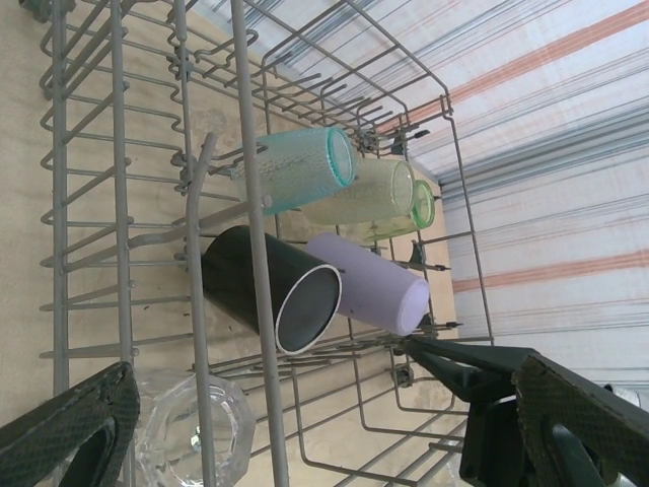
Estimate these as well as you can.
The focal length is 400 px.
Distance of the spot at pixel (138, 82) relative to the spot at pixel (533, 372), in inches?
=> Around 16.1 inches, point to point.
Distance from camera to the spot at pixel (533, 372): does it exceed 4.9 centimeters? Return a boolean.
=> true
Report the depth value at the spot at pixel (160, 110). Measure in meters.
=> About 0.388 meters from the camera.
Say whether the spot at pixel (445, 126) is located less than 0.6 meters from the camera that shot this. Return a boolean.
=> false
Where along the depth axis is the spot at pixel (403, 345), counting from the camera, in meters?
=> Looks like 0.250 meters.
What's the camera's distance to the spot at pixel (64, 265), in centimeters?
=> The spot at pixel (64, 265) sits about 22.8 centimeters away.
